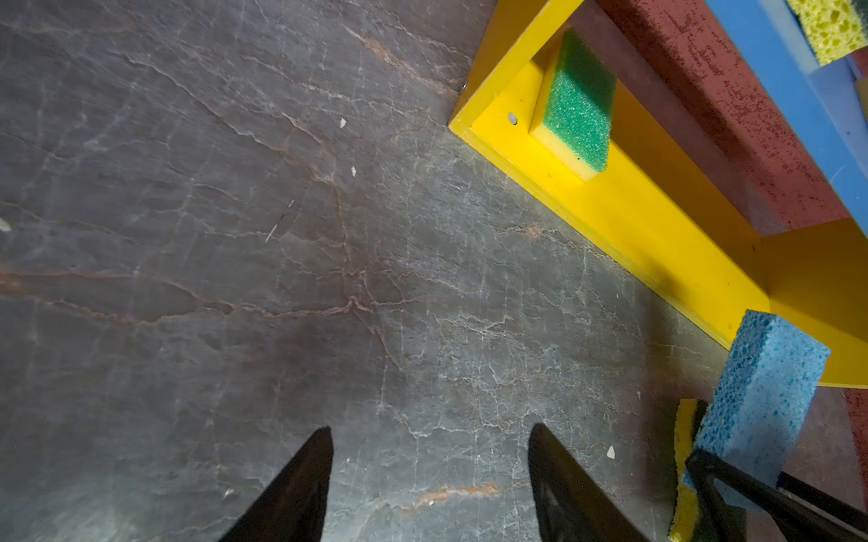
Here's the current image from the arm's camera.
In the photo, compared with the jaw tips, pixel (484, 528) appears lower.
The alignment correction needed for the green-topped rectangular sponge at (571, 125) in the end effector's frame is 113mm to the right and 74mm up.
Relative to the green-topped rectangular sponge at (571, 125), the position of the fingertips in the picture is lower.
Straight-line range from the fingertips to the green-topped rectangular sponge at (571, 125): 241mm.
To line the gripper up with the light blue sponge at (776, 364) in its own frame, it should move 226mm to the right and 53mm down.
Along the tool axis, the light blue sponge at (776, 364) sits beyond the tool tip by 87mm.
